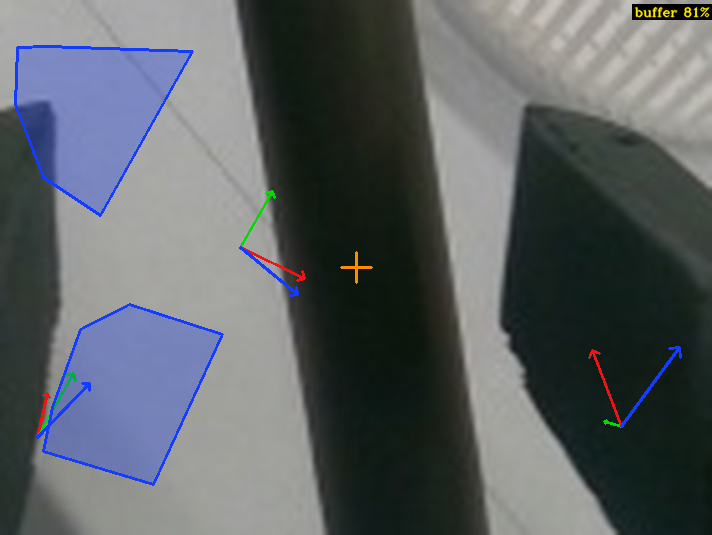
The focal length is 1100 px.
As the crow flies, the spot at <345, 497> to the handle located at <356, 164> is 3.0 cm.
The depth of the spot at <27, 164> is 9.2 cm.
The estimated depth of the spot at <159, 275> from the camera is 22.0 cm.
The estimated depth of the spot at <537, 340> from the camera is 10.7 cm.
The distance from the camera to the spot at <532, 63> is 27.6 cm.
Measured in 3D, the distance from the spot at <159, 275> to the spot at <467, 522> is 13.0 cm.
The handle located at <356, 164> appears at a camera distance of 9.0 cm.
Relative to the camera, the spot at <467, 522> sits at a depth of 10.2 cm.
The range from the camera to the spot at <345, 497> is 9.9 cm.
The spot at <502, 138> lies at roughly 27.1 cm from the camera.
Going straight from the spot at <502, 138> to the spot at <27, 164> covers 19.1 cm.
